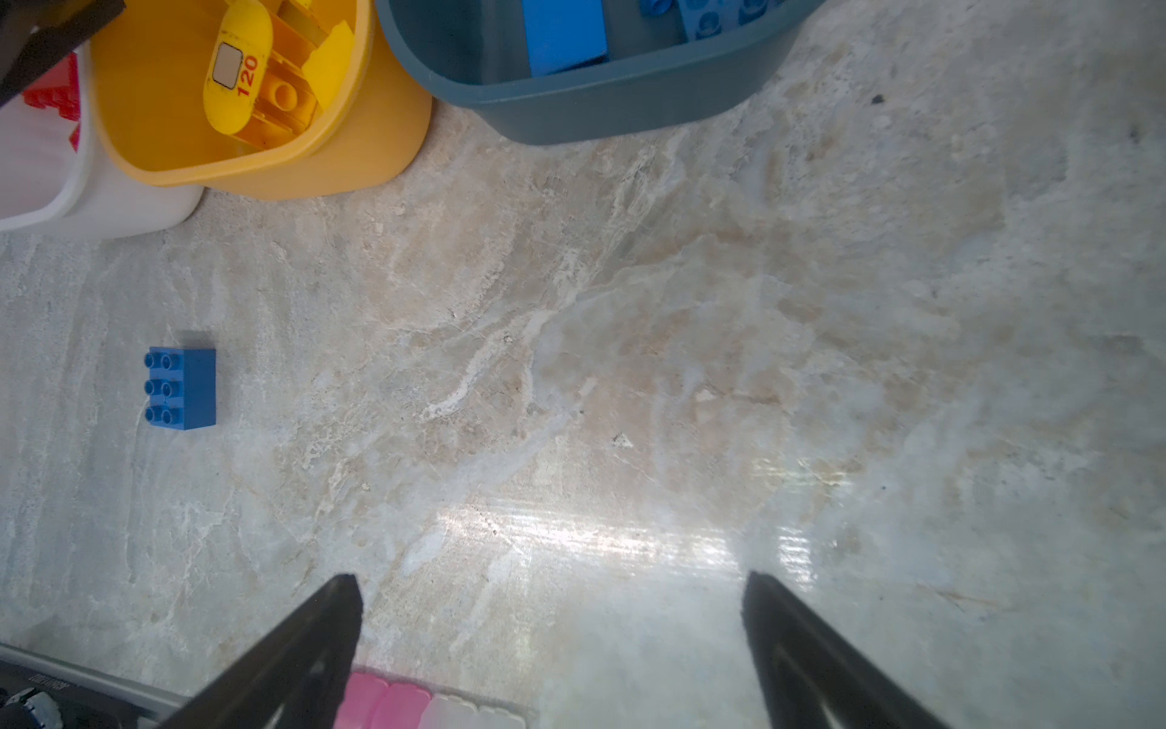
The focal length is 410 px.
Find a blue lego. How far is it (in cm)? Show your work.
Pixel: (180, 386)
Endpoints: (180, 349), (180, 429)
Size in the image = 429 - 349 = 80 px
Physical size ~ 4.7 cm
Distance from the camera = focal length * physical size / size in the image = 410 * 4.7 / 80 = 24.1 cm
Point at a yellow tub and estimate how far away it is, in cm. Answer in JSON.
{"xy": [152, 49], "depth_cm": 21.5}
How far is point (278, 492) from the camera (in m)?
0.260
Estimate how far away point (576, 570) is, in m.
0.205
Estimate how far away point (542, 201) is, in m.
0.202
